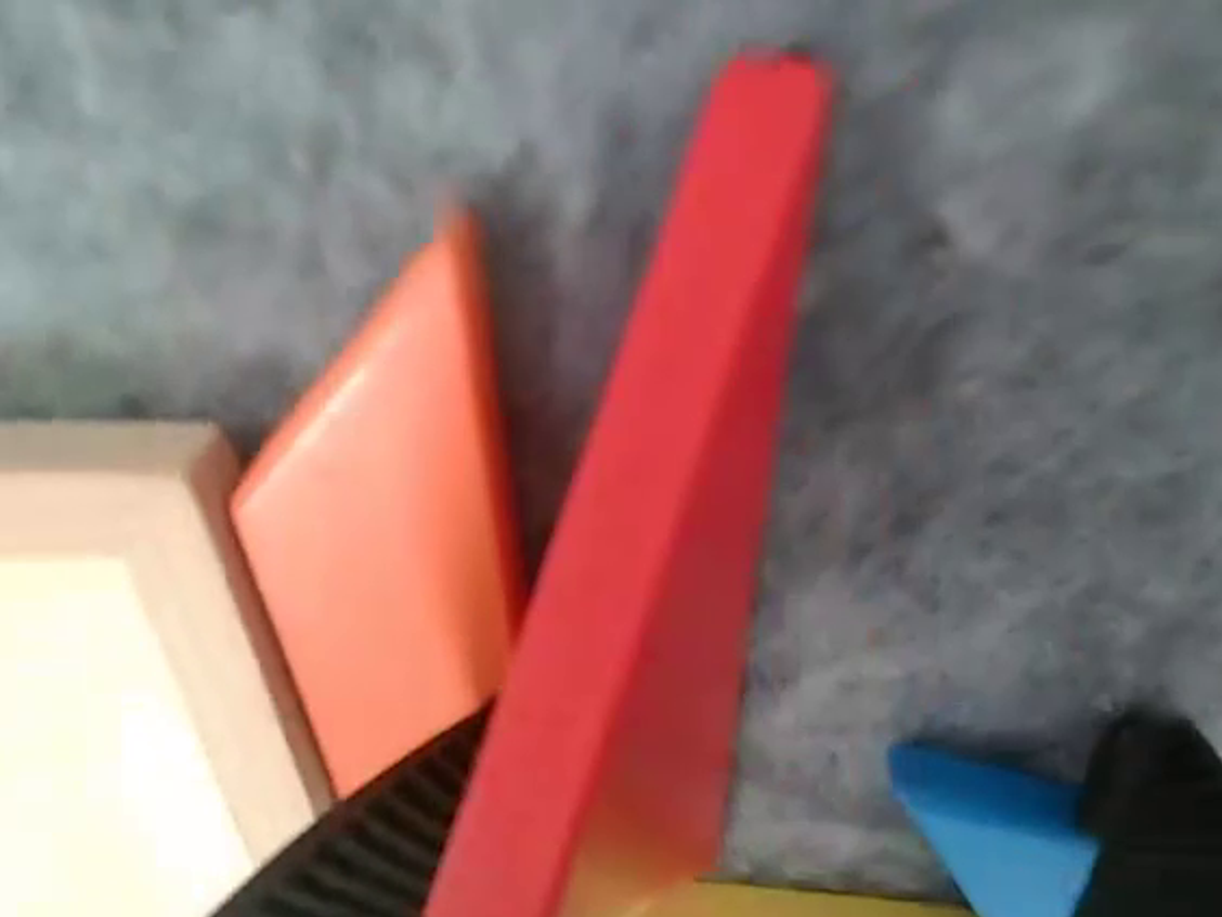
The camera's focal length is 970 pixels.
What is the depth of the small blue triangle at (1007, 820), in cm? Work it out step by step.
Physical size ~ 1.7 cm
Endpoints: (945, 864), (1063, 783)
Apparent size = sqrt((1063 - 945)**2 + (864 - 783)**2) = 143 px
Distance = focal length * physical size / apparent size = 970 * 1.7 / 143 = 11.5 cm
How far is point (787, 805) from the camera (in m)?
0.123
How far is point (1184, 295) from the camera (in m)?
0.083
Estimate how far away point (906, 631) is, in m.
0.106
